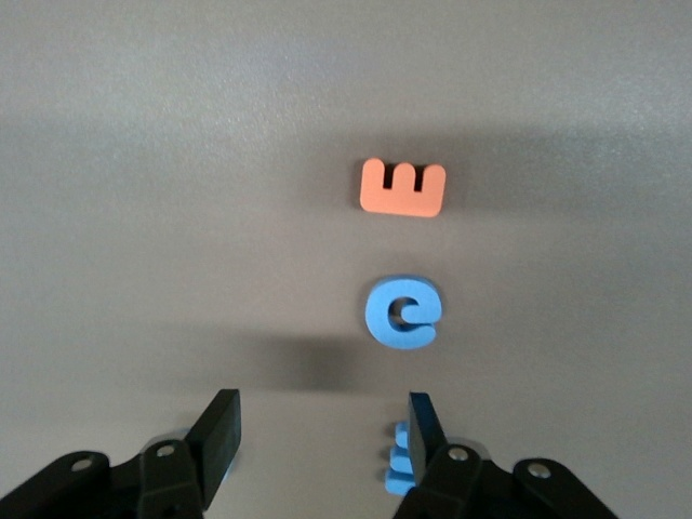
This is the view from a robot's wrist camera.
Input: Looking at this photo, what's the depth of point [341, 446]?
1. 8.1 inches 2. 28.0 inches 3. 15.0 inches
Output: 1. 8.1 inches
Input: What's the distance to point [595, 289] from the camera position?
1. 4.7 inches 2. 7.0 inches
Output: 2. 7.0 inches
Input: How far away does point [544, 228] sit from the point where this was shot?
1. 3.5 inches 2. 12.9 inches 3. 6.7 inches 4. 1.8 inches
Output: 3. 6.7 inches
Input: What's the as-the-crow-flies distance from point [49, 269] to point [331, 84]?
1. 5.8 inches 2. 3.7 inches
Output: 1. 5.8 inches
Input: What is the depth separation between point [82, 458] and point [49, 269], the farther of the two?
1. 5.4 inches 2. 1.9 inches 3. 1.1 inches 4. 3.2 inches
Output: 4. 3.2 inches
Input: How far is point [544, 228] to point [82, 458]?
1. 6.8 inches 2. 71.0 inches 3. 14.9 inches 4. 32.5 inches
Output: 1. 6.8 inches
